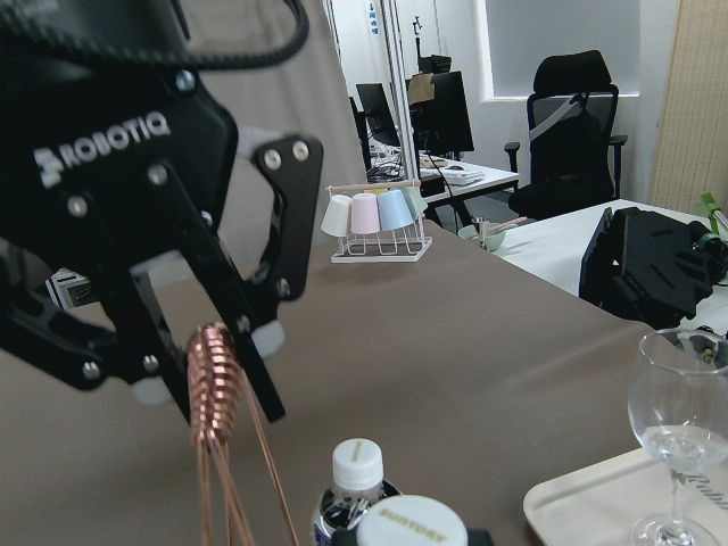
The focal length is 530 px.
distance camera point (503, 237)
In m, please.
Around 1.47 metres
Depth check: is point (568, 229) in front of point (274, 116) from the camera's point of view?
Yes
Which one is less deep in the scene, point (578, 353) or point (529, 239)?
Point (578, 353)
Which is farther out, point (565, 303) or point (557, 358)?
Point (565, 303)
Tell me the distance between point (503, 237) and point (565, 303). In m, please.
Around 0.59 metres
